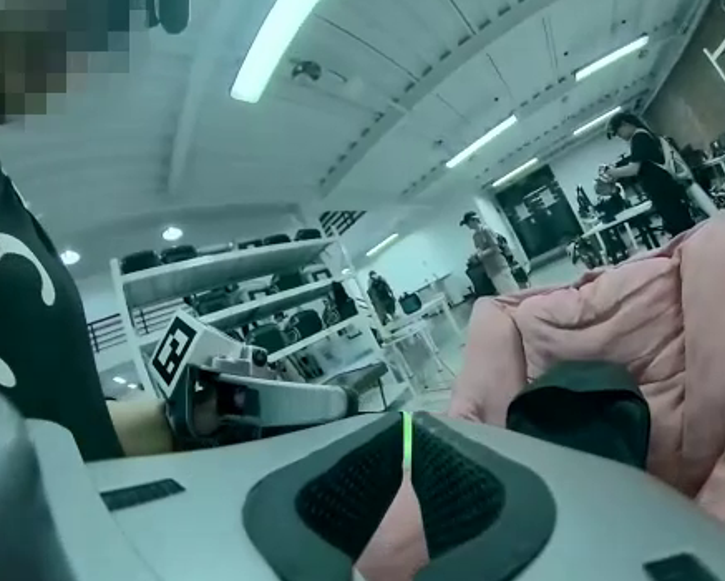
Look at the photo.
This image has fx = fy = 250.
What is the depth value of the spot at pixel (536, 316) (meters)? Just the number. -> 0.483
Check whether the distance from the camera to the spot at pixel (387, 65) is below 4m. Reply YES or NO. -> YES.
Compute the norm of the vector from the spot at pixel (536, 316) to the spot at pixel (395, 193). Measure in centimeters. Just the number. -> 455.1
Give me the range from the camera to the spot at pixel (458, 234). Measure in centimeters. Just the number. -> 473.4
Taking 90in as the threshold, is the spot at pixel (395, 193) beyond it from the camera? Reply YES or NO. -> YES.
